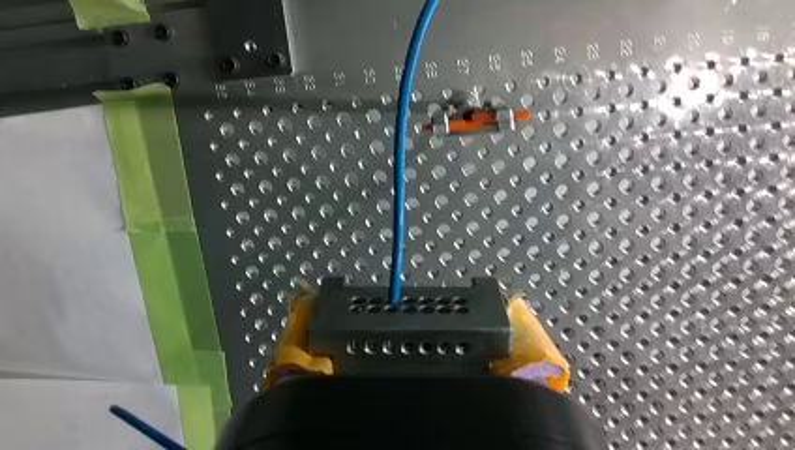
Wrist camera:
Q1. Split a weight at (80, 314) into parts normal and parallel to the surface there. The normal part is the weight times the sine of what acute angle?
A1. 87 deg

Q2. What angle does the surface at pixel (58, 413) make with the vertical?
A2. 86 deg

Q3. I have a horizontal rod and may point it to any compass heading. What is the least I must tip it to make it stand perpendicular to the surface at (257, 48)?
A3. 85 deg

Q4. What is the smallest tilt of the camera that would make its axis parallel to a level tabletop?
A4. 76 deg

